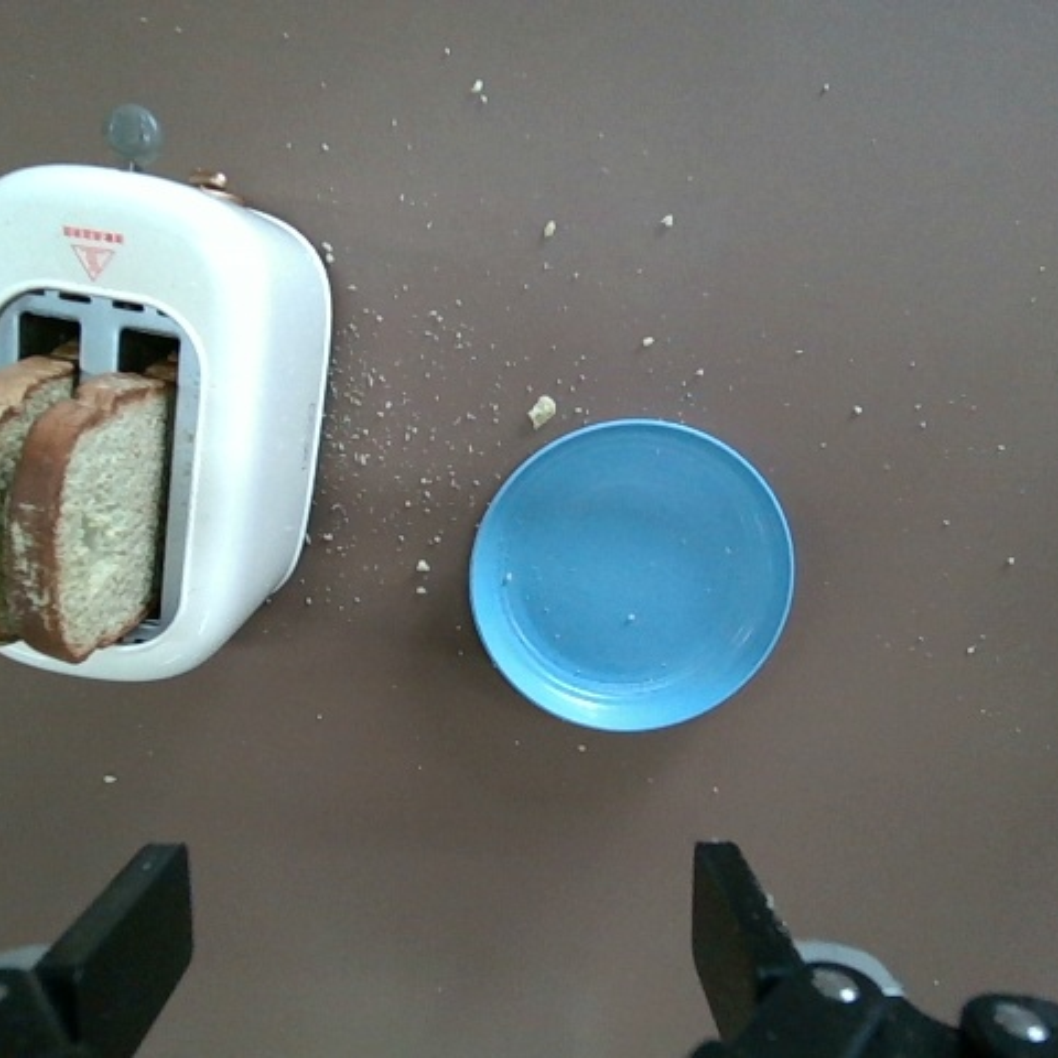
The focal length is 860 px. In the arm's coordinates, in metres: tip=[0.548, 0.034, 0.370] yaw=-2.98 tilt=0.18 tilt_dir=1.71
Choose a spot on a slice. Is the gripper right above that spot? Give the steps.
Slice: pixel (91, 472)
Where the gripper would land: (484, 480)
Offset right in the image ≈ -0.138 m
Offset up in the image ≈ 0.047 m
Image right, in the arm's axes = (cos(yaw), sin(yaw)) = (cos(-2.98), sin(-2.98)) = (-0.987, -0.161)
Image up, in the arm's axes = (-sin(yaw), cos(yaw)) = (0.161, -0.987)
Move = offset right * image right + offset up * image up = -0.138 * (-0.987, -0.161) + 0.047 * (0.161, -0.987) = (0.144, -0.024) m
New position = tip + move = (0.548, 0.034) + (0.144, -0.024) = (0.692, 0.010) m
Length of the move = sqrt(0.144^2 + (-0.024)^2) = 0.146 m
Lined up (within 0.02 m)? 0.146 >= 0.02, so no
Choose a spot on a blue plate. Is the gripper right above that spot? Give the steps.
Blue plate: pixel (631, 556)
Where the gripper would land: (484, 480)
Offset right in the image ≈ 0.091 m
Offset up in the image ≈ -0.049 m
Image right, in the arm's axes = (cos(yaw), sin(yaw)) = (cos(-2.98), sin(-2.98)) = (-0.987, -0.161)
Image up, in the arm's axes = (-sin(yaw), cos(yaw)) = (0.161, -0.987)
Move = offset right * image right + offset up * image up = 0.091 * (-0.987, -0.161) + (-0.049) * (0.161, -0.987) = (-0.098, 0.034) m
New position = tip + move = (0.548, 0.034) + (-0.098, 0.034) = (0.450, 0.068) m
Length of the move = sqrt((-0.098)^2 + 0.034^2) = 0.104 m
Lined up (within 0.02 m)? 0.104 >= 0.02, so no
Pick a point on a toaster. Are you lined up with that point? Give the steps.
Toaster: pixel (135, 265)
Where the gripper would land: (484, 480)
Offset right in the image ≈ -0.133 m
Offset up in the image ≈ 0.121 m
Image right, in the arm's axes = (cos(yaw), sin(yaw)) = (cos(-2.98), sin(-2.98)) = (-0.987, -0.161)
Image up, in the arm's axes = (-sin(yaw), cos(yaw)) = (0.161, -0.987)
Move = offset right * image right + offset up * image up = -0.133 * (-0.987, -0.161) + 0.121 * (0.161, -0.987) = (0.151, -0.098) m
New position = tip + move = (0.548, 0.034) + (0.151, -0.098) = (0.699, -0.064) m
Length of the move = sqrt(0.151^2 + (-0.098)^2) = 0.180 m
Lined up (within 0.02 m)? 0.180 >= 0.02, so no
